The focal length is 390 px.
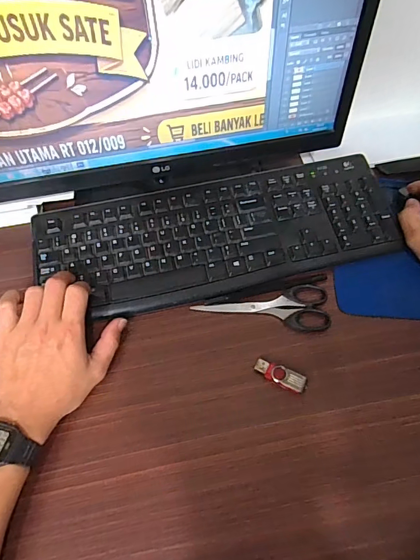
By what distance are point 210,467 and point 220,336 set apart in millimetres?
130

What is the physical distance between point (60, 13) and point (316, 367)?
1.309 ft

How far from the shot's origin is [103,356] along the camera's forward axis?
40.2 centimetres

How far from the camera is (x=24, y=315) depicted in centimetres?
37.6

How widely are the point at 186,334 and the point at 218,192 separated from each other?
187mm

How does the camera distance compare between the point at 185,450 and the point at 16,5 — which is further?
the point at 185,450

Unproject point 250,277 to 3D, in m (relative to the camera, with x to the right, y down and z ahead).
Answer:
(0.046, -0.003, 0.452)

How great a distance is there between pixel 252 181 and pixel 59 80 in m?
0.250

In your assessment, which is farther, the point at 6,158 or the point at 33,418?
the point at 6,158

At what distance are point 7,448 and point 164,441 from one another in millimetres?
137

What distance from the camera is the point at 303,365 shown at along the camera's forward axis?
416mm

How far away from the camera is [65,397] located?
1.218ft

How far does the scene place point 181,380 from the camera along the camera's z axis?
41.1 centimetres

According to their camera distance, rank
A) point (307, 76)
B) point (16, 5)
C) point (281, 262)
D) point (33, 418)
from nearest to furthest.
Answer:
point (16, 5)
point (33, 418)
point (307, 76)
point (281, 262)

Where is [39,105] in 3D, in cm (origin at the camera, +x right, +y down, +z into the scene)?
(-16.0, -16.4, 36.7)

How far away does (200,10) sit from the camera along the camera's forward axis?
0.330 metres

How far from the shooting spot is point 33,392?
357 mm

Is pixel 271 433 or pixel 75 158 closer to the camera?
pixel 271 433

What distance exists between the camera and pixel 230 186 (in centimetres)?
50.3

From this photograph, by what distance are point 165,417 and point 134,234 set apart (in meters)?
0.214

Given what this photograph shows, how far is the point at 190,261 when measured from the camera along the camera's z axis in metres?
0.460

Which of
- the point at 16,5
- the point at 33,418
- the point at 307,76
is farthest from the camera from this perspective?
the point at 307,76

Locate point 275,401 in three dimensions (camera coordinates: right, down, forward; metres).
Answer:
(0.067, 0.123, 0.397)
